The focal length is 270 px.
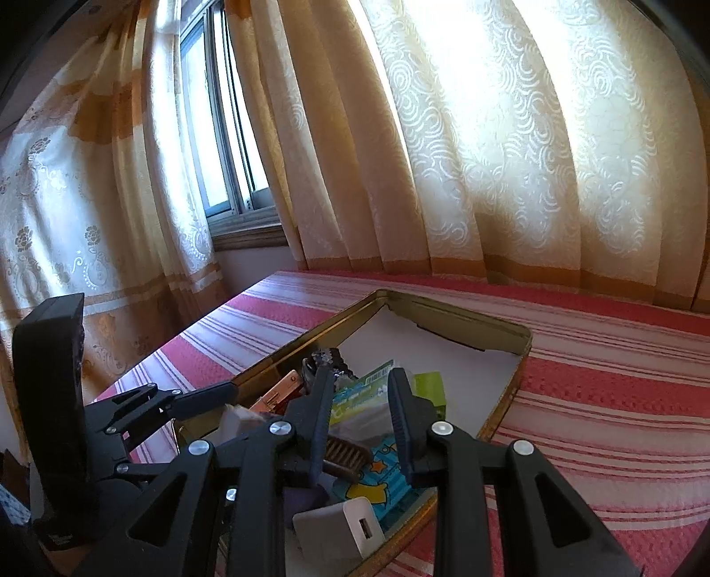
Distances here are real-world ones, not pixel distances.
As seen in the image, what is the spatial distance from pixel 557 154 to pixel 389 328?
31.9 centimetres

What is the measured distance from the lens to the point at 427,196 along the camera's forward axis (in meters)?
0.371

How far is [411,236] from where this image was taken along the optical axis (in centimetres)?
43.5

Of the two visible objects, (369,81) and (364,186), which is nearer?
(369,81)

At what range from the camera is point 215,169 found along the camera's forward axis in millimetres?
822

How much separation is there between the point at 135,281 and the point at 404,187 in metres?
1.104

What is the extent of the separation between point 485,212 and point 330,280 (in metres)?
0.312

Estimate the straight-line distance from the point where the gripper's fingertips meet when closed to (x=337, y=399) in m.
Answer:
0.089

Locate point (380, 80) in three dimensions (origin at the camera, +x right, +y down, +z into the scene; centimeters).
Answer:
(3.3, -33.4, 29.9)

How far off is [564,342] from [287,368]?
0.316 metres

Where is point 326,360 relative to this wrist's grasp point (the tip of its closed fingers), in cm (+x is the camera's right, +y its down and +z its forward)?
(-3.1, 1.6, 13.0)

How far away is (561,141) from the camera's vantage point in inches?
8.79

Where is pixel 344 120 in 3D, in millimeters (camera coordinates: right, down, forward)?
(-23, -303, 369)

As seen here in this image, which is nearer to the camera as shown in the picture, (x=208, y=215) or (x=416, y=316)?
(x=416, y=316)

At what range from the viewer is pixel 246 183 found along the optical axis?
2.621ft

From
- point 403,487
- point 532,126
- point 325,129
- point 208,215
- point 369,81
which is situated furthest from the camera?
point 208,215

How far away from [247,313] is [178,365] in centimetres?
16.5

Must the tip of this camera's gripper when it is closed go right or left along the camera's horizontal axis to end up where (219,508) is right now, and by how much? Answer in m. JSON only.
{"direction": "left", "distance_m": 0.041}

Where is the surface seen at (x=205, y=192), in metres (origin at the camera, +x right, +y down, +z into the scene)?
(-0.610, -0.452, 0.895)

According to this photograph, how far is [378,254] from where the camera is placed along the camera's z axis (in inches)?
19.50

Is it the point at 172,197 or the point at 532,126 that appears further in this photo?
the point at 172,197

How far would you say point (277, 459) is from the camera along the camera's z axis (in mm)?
66

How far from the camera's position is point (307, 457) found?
0.228 feet

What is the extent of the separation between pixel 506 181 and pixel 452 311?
220mm

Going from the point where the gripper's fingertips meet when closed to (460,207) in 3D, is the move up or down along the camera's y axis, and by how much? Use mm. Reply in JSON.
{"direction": "up", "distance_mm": 179}

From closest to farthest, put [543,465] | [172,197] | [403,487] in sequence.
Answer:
[543,465], [403,487], [172,197]

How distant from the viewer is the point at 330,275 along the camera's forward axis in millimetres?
556
